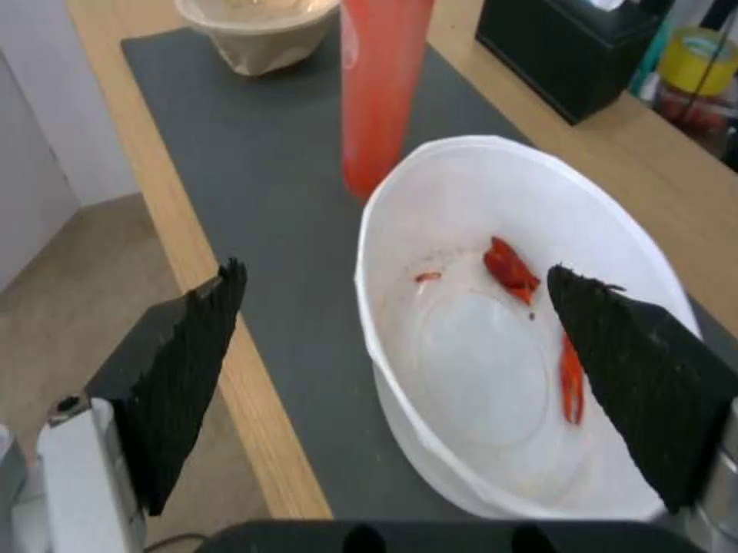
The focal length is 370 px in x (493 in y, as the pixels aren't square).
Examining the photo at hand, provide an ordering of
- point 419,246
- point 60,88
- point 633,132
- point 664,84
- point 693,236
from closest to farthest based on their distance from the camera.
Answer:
point 419,246, point 693,236, point 633,132, point 664,84, point 60,88

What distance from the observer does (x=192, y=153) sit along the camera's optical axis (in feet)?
1.288

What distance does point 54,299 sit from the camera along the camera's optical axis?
111.3 cm

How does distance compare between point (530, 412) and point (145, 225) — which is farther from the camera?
point (145, 225)

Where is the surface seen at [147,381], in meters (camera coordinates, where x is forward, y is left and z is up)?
(0.074, 0.044, -0.016)

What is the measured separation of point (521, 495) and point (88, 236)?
142.4 cm

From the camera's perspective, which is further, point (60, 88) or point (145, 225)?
point (145, 225)

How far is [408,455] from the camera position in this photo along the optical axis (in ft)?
0.891

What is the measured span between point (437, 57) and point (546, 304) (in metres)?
0.339

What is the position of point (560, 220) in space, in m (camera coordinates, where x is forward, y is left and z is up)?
(0.327, -0.168, 0.037)

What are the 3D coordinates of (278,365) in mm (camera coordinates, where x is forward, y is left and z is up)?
(302, 73, -54)

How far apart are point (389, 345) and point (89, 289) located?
3.931 ft

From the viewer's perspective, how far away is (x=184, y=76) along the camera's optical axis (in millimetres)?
446

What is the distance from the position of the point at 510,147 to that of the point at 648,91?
0.682m

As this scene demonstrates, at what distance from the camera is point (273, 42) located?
432 mm

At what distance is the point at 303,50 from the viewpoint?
1.554 feet

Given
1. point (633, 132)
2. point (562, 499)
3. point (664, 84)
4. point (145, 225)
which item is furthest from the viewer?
point (145, 225)

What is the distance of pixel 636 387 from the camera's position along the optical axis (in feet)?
0.287

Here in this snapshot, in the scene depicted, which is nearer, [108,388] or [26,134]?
[108,388]

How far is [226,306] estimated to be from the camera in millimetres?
108

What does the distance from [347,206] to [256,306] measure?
0.122 meters

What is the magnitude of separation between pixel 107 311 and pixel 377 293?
113.6 centimetres

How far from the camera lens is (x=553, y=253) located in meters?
0.339
